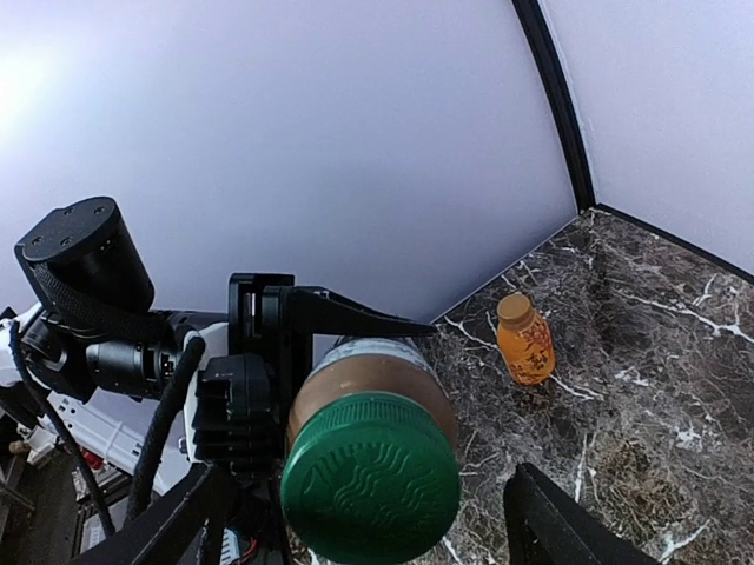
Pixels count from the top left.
* **the dark green cap at (370, 489) or the tan-gold cap at (514, 308) nearest fingertips:** the dark green cap
* **tool tip to the bottle at (524, 338) along axis:** 29 cm
* **the bottle at (524, 338) left/right of gripper:** right
